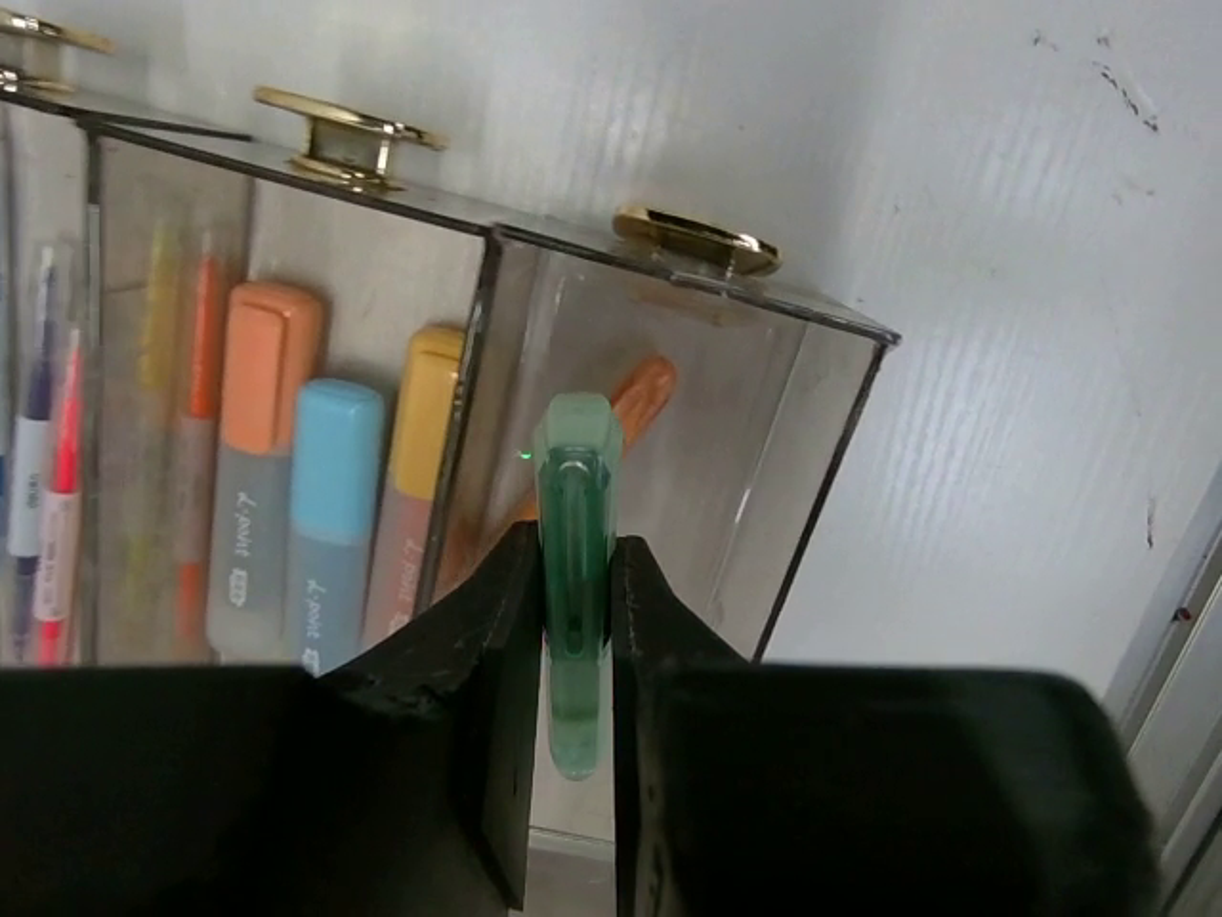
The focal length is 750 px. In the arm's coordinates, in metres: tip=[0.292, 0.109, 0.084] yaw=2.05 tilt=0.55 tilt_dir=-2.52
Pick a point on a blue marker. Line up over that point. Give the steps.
Blue marker: pixel (31, 434)
Spot straight below the gripper: (580, 549)
Error right in the picture: about -0.174 m
Error up in the picture: about 0.000 m
Picture right, in the arm's axes = (cos(yaw), sin(yaw)) = (cos(2.05), sin(2.05)) = (-0.461, 0.887)
Picture up, in the arm's axes = (-sin(yaw), cos(yaw)) = (-0.887, -0.461)
Move = error right * picture right + error up * picture up = -0.174 * (-0.461, 0.887) + 0.000 * (-0.887, -0.461) = (0.080, -0.154) m
Goal = tip + move = (0.292, 0.109) + (0.080, -0.154) = (0.372, -0.045) m
Distance to move = sqrt(0.080^2 + (-0.154)^2) = 0.174 m
Lined up before the move (within 0.02 m)? 0.174 >= 0.02, so no
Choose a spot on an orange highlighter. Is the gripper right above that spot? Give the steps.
Orange highlighter: pixel (430, 373)
Spot straight below the gripper: (580, 549)
Error right in the picture: about -0.048 m
Error up in the picture: about 0.023 m
Picture right, in the arm's axes = (cos(yaw), sin(yaw)) = (cos(2.05), sin(2.05)) = (-0.461, 0.887)
Picture up, in the arm's axes = (-sin(yaw), cos(yaw)) = (-0.887, -0.461)
Move = error right * picture right + error up * picture up = -0.048 * (-0.461, 0.887) + 0.023 * (-0.887, -0.461) = (0.002, -0.053) m
Goal = tip + move = (0.292, 0.109) + (0.002, -0.053) = (0.294, 0.056) m
Distance to move = sqrt(0.002^2 + (-0.053)^2) = 0.053 m
Lined up (within 0.02 m)? 0.053 >= 0.02, so no
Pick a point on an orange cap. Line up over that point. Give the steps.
Orange cap: pixel (273, 333)
Spot straight below the gripper: (580, 549)
Error right in the picture: about -0.090 m
Error up in the picture: about 0.032 m
Picture right, in the arm's axes = (cos(yaw), sin(yaw)) = (cos(2.05), sin(2.05)) = (-0.461, 0.887)
Picture up, in the arm's axes = (-sin(yaw), cos(yaw)) = (-0.887, -0.461)
Move = error right * picture right + error up * picture up = -0.090 * (-0.461, 0.887) + 0.032 * (-0.887, -0.461) = (0.013, -0.095) m
Goal = tip + move = (0.292, 0.109) + (0.013, -0.095) = (0.305, 0.014) m
Distance to move = sqrt(0.013^2 + (-0.095)^2) = 0.096 m
Lined up before the move (within 0.02 m)? 0.096 >= 0.02, so no
